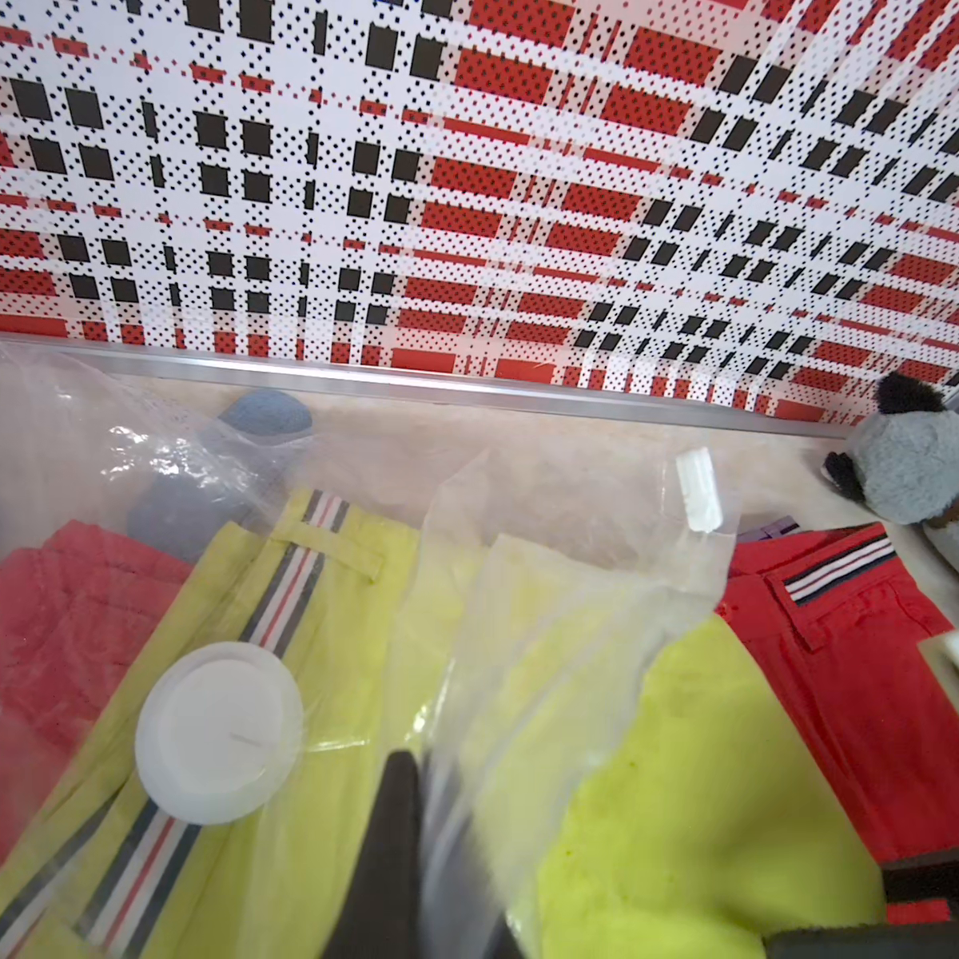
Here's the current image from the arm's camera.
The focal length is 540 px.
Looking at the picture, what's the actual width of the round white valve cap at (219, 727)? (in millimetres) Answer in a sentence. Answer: Measured across, the round white valve cap at (219, 727) comes to 57 millimetres.
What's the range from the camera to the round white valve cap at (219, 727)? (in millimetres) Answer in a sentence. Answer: Relative to the camera, the round white valve cap at (219, 727) sits at a depth of 193 millimetres.
